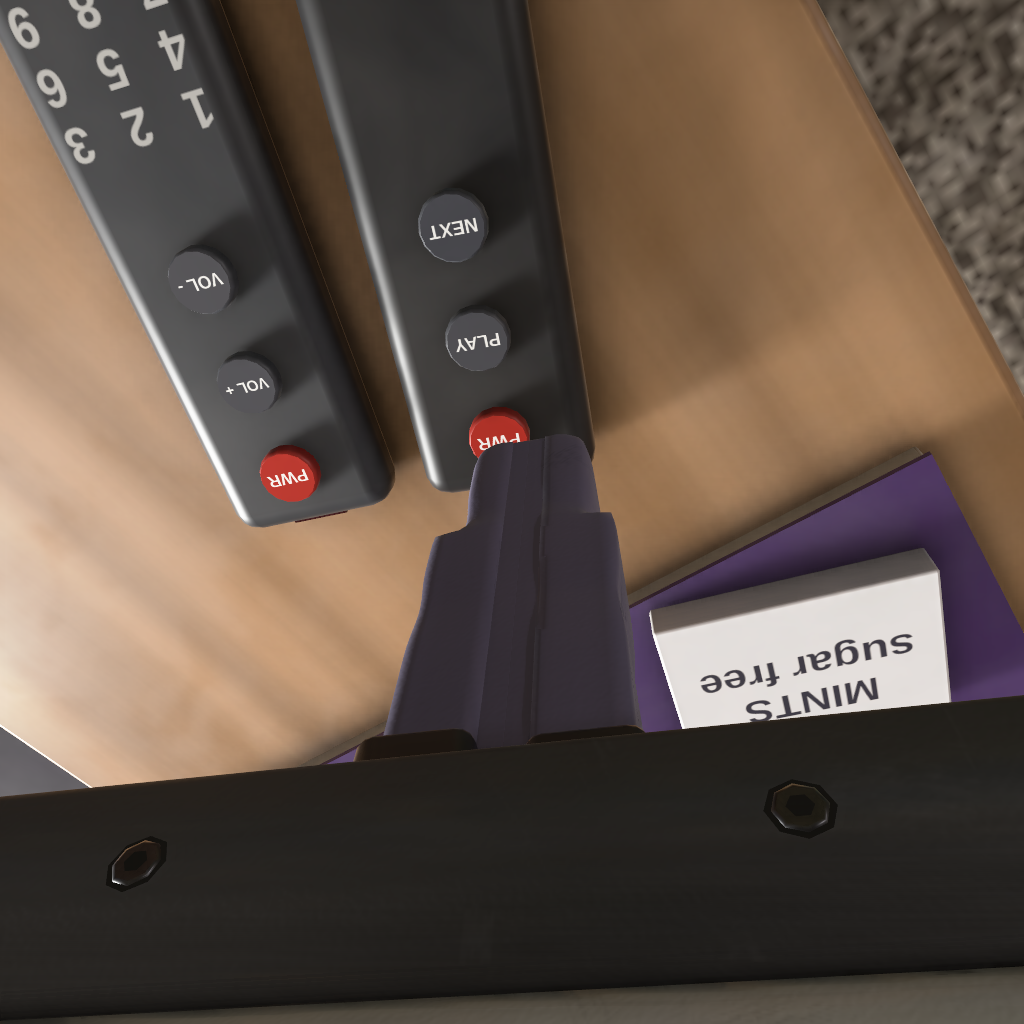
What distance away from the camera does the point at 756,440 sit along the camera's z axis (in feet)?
0.759

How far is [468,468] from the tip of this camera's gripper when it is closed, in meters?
0.070

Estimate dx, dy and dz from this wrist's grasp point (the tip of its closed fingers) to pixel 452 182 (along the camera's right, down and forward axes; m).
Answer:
(-0.019, -0.069, 0.030)

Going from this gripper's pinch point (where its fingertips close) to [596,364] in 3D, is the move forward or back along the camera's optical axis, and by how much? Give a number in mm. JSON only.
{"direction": "forward", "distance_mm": 69}

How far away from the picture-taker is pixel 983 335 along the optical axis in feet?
0.700

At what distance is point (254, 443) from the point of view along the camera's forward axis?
21.9cm

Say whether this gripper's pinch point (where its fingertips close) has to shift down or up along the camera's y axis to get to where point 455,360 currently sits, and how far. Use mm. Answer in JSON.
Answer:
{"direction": "up", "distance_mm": 32}

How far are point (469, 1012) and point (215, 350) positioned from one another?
0.187 metres

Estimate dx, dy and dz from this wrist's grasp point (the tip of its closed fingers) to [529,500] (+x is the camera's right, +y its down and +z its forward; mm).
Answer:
(-2, 3, -25)

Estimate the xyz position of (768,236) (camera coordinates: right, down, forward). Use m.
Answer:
(0.064, -0.068, 0.203)

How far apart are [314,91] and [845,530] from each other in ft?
0.588

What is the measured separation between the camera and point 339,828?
0.063 metres

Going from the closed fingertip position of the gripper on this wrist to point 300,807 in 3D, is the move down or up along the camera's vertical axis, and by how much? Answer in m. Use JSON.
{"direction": "down", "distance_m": 0.029}

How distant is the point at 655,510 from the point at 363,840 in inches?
7.58

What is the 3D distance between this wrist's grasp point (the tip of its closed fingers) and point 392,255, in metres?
0.075

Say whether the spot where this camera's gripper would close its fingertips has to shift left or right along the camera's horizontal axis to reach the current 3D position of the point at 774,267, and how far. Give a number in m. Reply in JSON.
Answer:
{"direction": "right", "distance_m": 0.061}

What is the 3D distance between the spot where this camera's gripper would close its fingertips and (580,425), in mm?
65

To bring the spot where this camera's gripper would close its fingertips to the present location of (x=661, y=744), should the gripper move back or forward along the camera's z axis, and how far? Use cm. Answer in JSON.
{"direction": "back", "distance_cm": 8.9}

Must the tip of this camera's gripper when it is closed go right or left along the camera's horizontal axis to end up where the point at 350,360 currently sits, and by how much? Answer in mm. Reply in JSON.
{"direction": "left", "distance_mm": 48}

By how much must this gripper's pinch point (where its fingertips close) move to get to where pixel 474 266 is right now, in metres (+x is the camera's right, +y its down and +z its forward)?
(-0.014, -0.053, 0.039)
